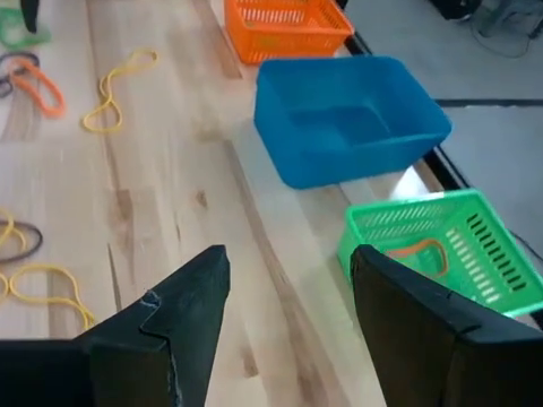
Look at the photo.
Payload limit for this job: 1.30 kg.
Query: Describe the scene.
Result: A black two-fingered gripper is over a light wooden table. Orange, blue and green containers stand along the right side, and yellow, orange and dark loops of cord or bands lie on the left. A grey floor is visible beyond the table.
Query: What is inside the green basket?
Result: An orange loop, like a band or cord, is in the green basket.
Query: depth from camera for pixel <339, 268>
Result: Maybe 33.0 centimetres.
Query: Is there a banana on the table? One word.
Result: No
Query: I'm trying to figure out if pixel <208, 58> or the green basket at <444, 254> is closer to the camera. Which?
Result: The green basket at <444, 254> is in front.
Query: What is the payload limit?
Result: The payload limit is 1.30 kg.
